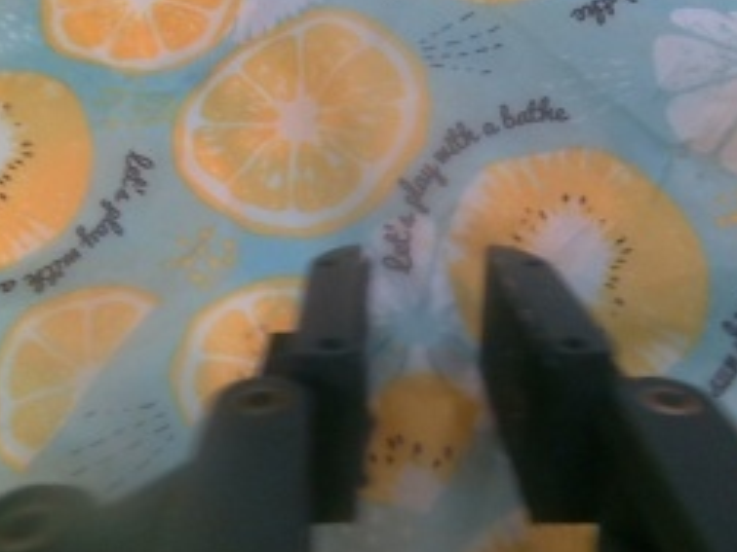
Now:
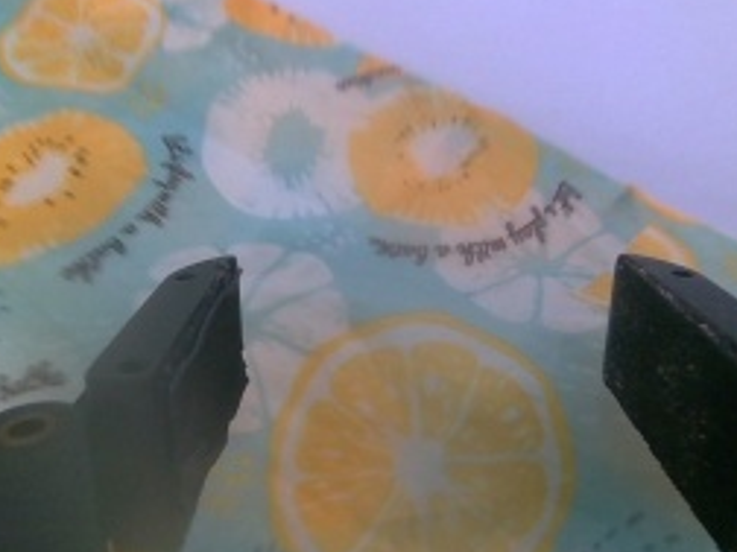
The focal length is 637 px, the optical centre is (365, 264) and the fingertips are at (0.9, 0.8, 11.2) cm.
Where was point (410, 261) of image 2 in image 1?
out of view
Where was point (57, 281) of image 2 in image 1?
[565, 21]
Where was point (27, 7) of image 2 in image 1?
out of view
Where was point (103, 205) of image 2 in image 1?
out of view
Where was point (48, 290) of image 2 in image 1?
[553, 29]
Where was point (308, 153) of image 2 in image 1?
out of view
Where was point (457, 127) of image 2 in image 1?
out of view
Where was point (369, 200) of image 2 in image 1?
out of view
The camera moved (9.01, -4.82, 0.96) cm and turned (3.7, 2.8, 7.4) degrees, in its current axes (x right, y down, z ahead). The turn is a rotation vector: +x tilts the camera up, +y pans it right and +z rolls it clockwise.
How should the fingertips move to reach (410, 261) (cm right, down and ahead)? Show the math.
Match in image 1: out of view, so can't triangulate
Depth by eye ≈ 13.0 cm
Right of the camera = (x - centre x) * depth / focal length = (410 - 365) * 13.0 / 637 = 0.9 cm
Down from the camera = (y - centre y) * depth / focal length = (261 - 264) * 13.0 / 637 = -0.1 cm
From the fingertips = (right, down, depth) - fingertips = (0.9, -0.1, 13.0) - (0.9, 0.8, 11.2) = (0.0, -0.9, 1.8) cm
Between the fingers? no
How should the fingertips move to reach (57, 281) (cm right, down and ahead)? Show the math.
Match in image 1: (565, 21)
Lens distortion: small
Corrected for the turn = (565, 21) rotated by (-3.7, -2.8, -7.4) degrees = (498, 49)
Parallax in x = 498 - 57 = 441 px
Pixels from centre = 498 - 365 = 133 px
Depth = (focal length * move right - pixels from centre * move ahead) / parallax = (637 * 9.01 - 133 * 0.96) / 441 = (5739.37 - 127.68) / 441 = 5611.69 / 441 = 12.7 cm
Right of the camera = (x - centre x) * depth / focal length = (57 - 365) * 12.7 / 637 = -6.1 cm
Down from the camera = (y - centre y) * depth / focal length = (281 - 264) * 12.7 / 637 = 0.3 cm
From the fingertips = (right, down, depth) - fingertips = (-6.1, 0.3, 12.7) - (0.9, 0.8, 11.2) = (-7.0, -0.5, 1.5) cm
Between the fingers? no
